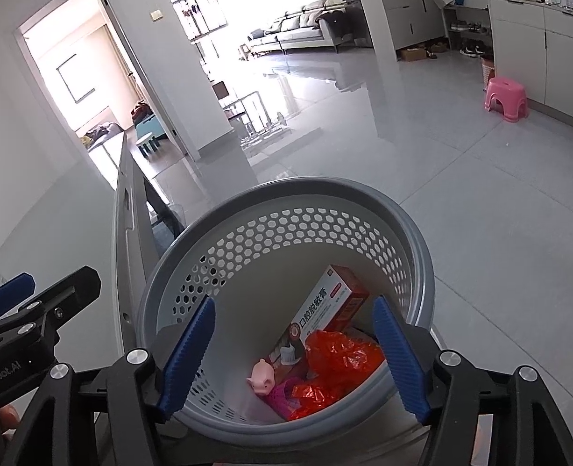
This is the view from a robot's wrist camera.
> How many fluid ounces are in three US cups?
Three US cups hold 24 US fluid ounces.
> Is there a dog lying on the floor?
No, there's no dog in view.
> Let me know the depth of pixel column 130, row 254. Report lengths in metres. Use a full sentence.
Relative to the camera, pixel column 130, row 254 sits at a depth of 0.395 m.
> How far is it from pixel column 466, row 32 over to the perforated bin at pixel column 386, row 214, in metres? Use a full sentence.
The estimated distance from the perforated bin at pixel column 386, row 214 to pixel column 466, row 32 is 3.949 m.
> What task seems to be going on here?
Picking up or placing items in a container
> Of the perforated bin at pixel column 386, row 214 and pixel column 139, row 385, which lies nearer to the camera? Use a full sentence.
Between the perforated bin at pixel column 386, row 214 and pixel column 139, row 385, the one more in the foreground is pixel column 139, row 385.
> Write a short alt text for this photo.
A robot gripper's view of a round grey container with a few small items inside, standing on a shiny tiled floor.
